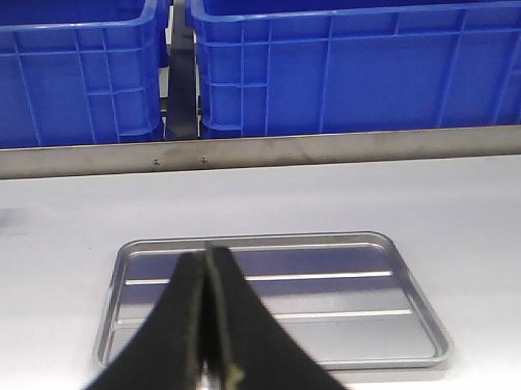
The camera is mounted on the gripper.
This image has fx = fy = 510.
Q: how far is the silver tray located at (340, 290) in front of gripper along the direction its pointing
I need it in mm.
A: roughly 237 millimeters
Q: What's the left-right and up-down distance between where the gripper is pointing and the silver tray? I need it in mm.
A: 107 millimeters to the right and 171 millimeters down
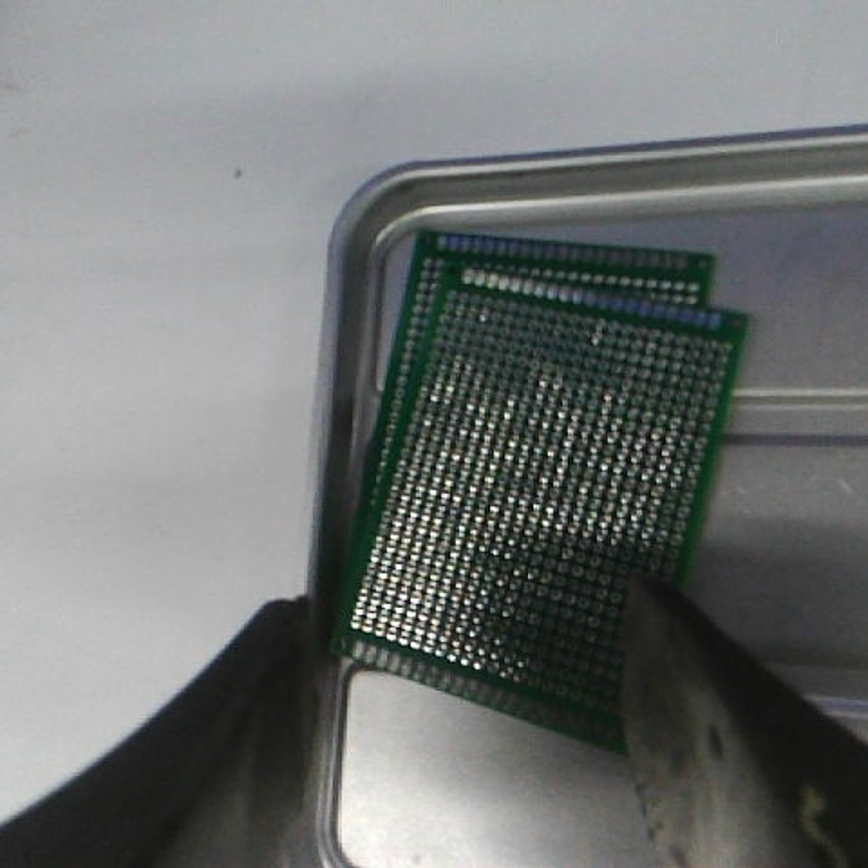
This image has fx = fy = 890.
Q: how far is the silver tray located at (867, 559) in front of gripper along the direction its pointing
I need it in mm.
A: roughly 37 millimeters
